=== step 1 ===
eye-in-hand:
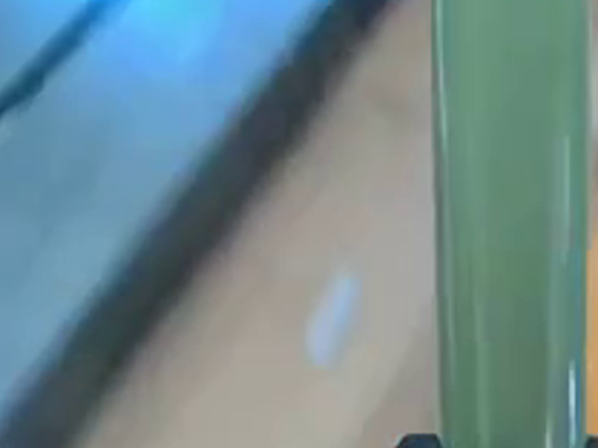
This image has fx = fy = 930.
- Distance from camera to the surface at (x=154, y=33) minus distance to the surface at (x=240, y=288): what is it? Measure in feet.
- It's 5.6ft deeper.
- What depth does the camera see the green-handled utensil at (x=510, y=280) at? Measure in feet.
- I'd estimate 0.3ft.
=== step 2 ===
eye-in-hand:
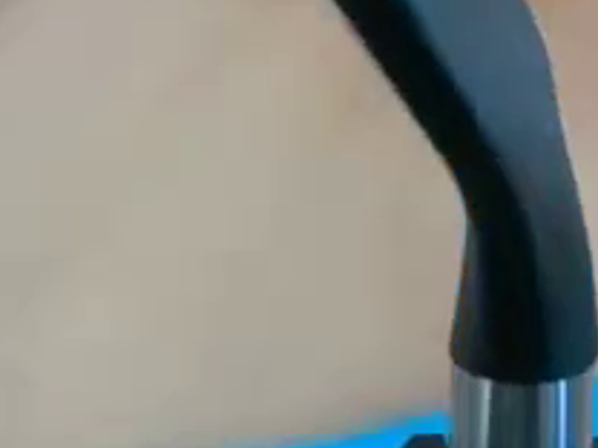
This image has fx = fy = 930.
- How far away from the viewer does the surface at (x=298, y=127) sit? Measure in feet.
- Somewhere near 0.7ft.
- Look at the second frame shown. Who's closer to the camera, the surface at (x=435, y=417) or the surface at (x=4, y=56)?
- I'd say the surface at (x=435, y=417).
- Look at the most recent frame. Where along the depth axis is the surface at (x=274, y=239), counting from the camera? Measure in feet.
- Roughly 0.6ft from the viewpoint.
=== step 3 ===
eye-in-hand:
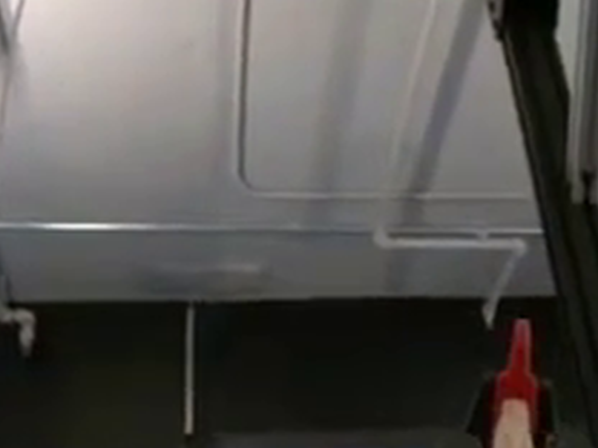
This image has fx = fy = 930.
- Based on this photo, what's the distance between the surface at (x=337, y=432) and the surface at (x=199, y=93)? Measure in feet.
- Best guess: 4.5ft.
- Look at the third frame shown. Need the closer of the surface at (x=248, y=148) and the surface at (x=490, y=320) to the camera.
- The surface at (x=248, y=148) is nearer.
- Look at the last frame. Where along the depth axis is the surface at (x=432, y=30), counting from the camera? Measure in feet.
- Roughly 8.3ft.
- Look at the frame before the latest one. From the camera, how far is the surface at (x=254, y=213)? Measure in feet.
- About 0.6ft from the camera.
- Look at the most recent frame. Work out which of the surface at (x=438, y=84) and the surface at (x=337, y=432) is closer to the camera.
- The surface at (x=438, y=84), I think.
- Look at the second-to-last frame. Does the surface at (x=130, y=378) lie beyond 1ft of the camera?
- nope
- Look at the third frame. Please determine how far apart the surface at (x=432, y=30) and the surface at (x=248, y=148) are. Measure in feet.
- 2.3ft or so.
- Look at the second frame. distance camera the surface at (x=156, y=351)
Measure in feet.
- Depth: 0.6ft.
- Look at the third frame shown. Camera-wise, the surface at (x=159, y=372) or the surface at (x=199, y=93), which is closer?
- The surface at (x=199, y=93), by the look of it.
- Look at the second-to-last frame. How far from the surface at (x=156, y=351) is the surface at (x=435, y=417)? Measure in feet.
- About 0.2ft apart.
